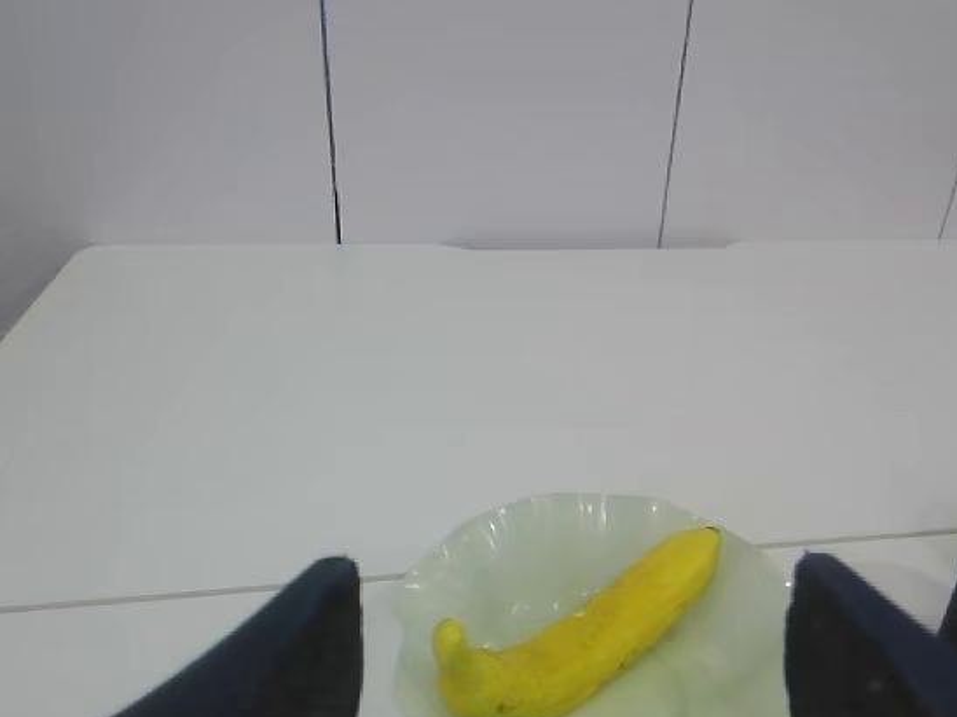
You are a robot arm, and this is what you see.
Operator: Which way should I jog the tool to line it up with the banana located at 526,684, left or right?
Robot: Left.
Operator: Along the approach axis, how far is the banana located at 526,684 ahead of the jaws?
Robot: Approx. 0.24 metres.
